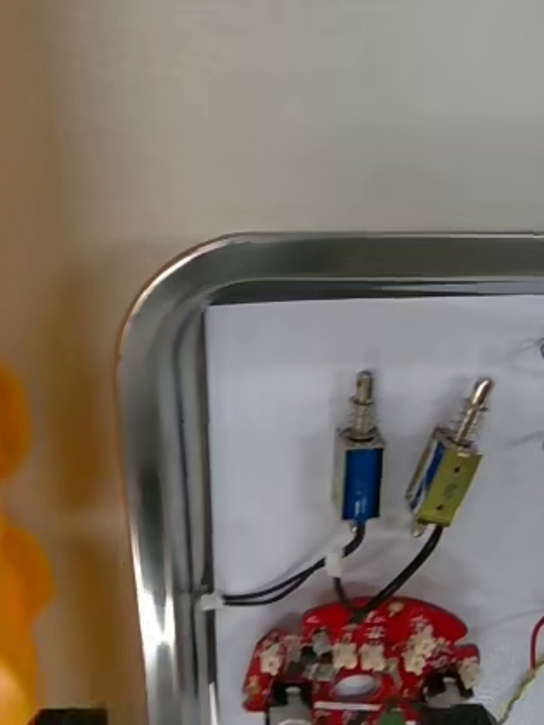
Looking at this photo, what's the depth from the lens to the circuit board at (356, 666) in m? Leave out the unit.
0.257

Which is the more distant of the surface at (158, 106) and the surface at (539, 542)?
surface at (539, 542)

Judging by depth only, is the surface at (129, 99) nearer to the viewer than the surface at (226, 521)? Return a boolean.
true

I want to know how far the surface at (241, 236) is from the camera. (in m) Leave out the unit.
0.191

